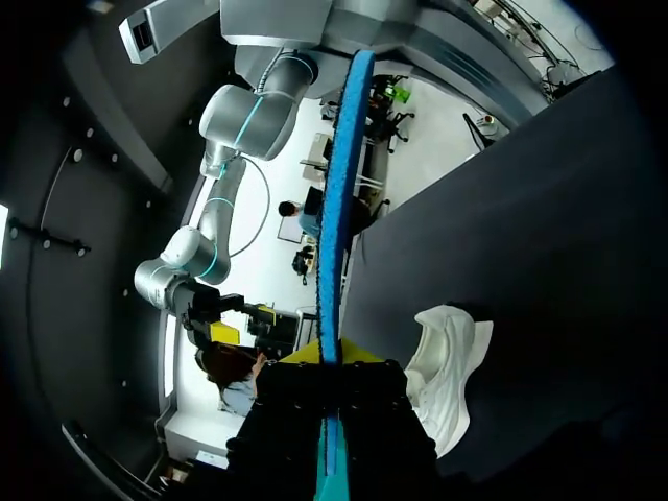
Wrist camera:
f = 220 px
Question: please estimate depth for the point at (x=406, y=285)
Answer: about 21.5 in

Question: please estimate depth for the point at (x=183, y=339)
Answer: about 105.4 in

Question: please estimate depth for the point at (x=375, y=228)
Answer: about 34.2 in

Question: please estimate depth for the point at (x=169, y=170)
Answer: about 96.8 in

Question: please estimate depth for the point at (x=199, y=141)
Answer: about 106.2 in

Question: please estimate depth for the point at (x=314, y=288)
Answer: about 125.8 in

